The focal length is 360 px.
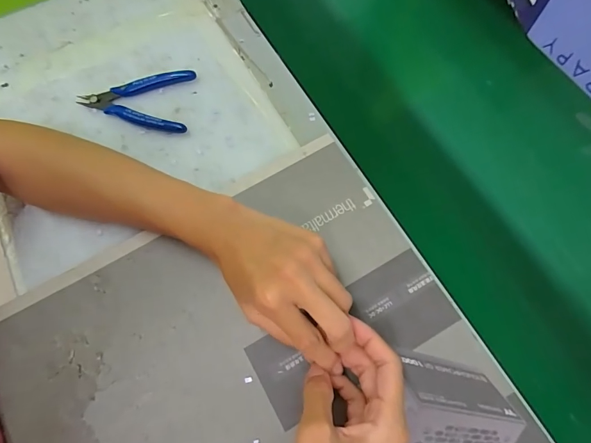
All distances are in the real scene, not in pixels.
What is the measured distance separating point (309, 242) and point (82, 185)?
0.200 meters

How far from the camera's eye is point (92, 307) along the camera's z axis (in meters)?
0.324

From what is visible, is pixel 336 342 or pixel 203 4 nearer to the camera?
pixel 336 342

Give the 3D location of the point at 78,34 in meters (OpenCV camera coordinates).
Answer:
(-0.256, -0.222, 0.430)

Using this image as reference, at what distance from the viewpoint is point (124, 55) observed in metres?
0.411

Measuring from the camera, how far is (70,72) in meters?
0.409

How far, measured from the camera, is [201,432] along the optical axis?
0.285 m

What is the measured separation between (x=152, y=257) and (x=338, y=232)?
0.171 m

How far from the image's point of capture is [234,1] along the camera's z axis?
0.451 m

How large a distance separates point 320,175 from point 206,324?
17.1 cm

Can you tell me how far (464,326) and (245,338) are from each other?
0.596ft

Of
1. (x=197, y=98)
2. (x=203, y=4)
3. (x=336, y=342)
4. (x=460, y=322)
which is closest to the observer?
(x=336, y=342)

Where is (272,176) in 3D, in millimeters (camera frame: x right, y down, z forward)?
(-23, -44, 352)

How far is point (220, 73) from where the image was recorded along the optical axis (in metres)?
0.405

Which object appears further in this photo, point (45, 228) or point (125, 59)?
point (125, 59)

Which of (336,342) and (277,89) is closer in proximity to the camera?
(336,342)

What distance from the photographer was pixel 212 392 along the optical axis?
0.963ft

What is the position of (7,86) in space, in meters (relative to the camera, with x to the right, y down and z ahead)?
(-0.322, -0.151, 0.407)

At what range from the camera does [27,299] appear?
32.3cm

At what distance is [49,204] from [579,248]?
20.19 inches

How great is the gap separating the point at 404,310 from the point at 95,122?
36.6 centimetres

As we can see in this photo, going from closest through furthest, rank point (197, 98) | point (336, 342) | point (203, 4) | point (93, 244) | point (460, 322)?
point (336, 342)
point (460, 322)
point (93, 244)
point (197, 98)
point (203, 4)

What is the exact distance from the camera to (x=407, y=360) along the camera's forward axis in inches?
11.67
